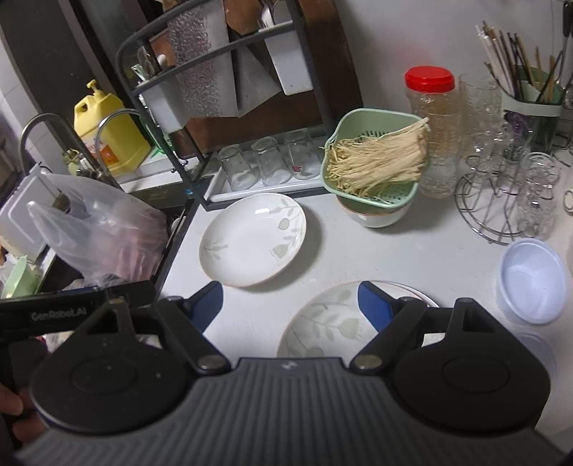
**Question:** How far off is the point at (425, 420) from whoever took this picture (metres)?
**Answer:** 0.035m

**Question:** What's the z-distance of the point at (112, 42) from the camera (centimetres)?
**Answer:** 53.2cm

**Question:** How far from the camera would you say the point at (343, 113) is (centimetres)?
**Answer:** 42.4cm

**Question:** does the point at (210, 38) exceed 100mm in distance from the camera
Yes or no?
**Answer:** Yes

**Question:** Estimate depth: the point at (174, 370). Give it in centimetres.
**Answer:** 5.0cm

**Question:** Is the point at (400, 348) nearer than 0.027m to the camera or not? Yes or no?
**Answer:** No

